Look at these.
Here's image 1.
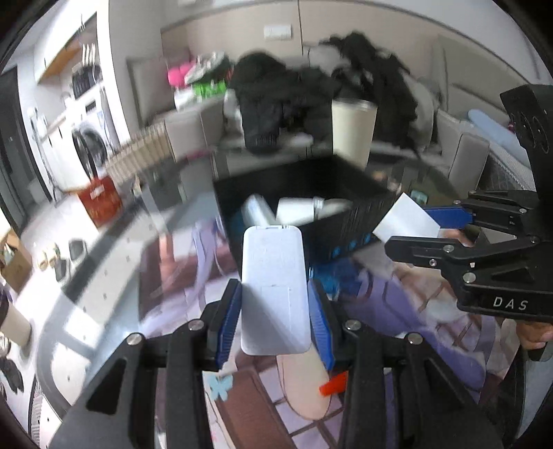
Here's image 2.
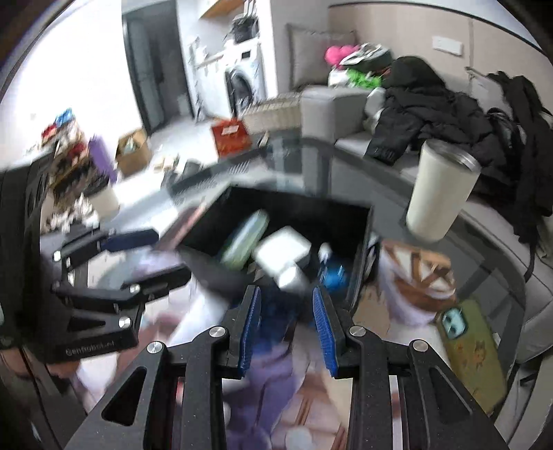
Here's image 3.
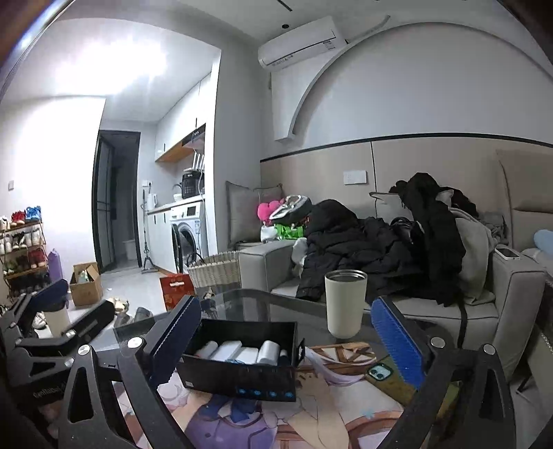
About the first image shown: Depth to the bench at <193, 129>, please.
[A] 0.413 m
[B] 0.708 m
[B] 0.708 m
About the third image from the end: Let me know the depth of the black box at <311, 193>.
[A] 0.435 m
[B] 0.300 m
[B] 0.300 m
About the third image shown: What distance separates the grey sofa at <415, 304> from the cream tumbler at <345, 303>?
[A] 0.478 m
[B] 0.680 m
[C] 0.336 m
[A] 0.478 m
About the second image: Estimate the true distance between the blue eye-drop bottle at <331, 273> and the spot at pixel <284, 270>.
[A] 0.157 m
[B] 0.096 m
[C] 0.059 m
[C] 0.059 m
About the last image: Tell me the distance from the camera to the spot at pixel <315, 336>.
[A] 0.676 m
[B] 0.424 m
[B] 0.424 m
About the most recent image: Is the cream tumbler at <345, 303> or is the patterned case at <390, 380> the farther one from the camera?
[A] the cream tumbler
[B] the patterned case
[A] the cream tumbler
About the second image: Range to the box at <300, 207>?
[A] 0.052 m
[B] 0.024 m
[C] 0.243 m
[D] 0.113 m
[C] 0.243 m
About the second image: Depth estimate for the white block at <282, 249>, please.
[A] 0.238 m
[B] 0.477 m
[A] 0.238 m
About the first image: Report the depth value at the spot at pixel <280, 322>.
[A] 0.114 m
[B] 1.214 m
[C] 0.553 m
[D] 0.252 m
[A] 0.114 m
